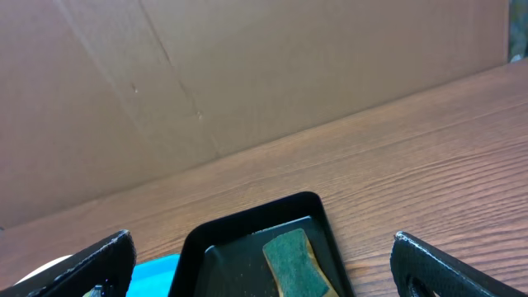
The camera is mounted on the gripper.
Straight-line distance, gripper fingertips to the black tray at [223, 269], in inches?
11in

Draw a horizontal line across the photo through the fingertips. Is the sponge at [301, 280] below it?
yes

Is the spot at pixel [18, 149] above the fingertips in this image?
yes

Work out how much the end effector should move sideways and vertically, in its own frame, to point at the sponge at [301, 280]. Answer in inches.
1in to the right; 6in down

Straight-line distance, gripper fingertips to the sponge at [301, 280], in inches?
7in

